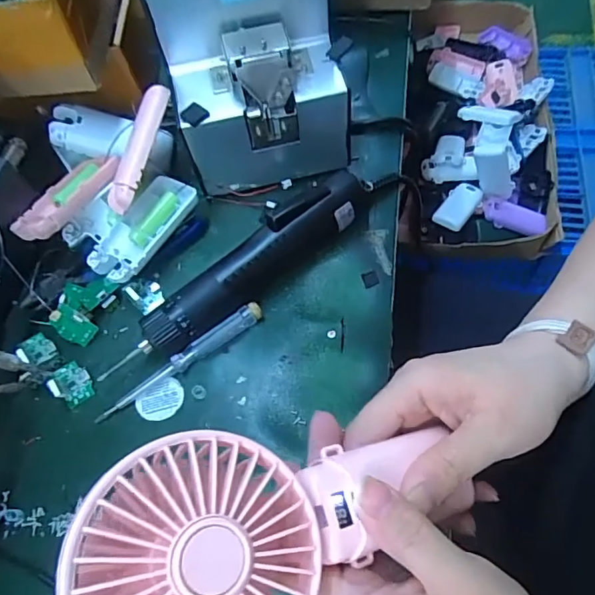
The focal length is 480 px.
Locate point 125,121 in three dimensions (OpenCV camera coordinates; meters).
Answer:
(-0.144, -0.145, 0.443)

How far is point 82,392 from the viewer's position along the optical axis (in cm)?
35.5

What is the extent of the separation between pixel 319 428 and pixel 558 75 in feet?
3.069

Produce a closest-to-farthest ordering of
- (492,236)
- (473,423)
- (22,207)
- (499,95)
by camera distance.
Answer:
(473,423), (22,207), (492,236), (499,95)

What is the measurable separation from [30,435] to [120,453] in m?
0.068

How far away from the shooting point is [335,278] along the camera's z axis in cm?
38.6

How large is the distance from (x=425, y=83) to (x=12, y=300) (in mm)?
735

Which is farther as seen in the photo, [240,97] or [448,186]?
[448,186]

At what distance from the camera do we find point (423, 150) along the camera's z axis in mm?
765

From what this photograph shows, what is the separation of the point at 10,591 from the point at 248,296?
0.252 metres

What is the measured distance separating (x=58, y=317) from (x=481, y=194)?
1.977 ft

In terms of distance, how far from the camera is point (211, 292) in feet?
1.161

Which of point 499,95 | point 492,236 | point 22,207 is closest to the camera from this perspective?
point 22,207

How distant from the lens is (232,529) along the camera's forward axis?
16.1cm

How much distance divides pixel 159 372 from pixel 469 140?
0.680 metres

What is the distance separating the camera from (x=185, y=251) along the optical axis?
16.08 inches

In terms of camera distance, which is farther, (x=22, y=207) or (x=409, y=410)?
(x=22, y=207)

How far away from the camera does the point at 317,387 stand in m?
0.344

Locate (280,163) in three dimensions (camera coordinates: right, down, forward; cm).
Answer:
(-1.3, -10.5, 41.1)

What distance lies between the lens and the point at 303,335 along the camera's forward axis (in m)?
0.361

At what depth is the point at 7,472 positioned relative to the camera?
13.10 inches

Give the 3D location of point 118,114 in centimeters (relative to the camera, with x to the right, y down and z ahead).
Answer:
(-15.0, -15.1, 44.3)

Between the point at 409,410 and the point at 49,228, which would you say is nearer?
the point at 409,410
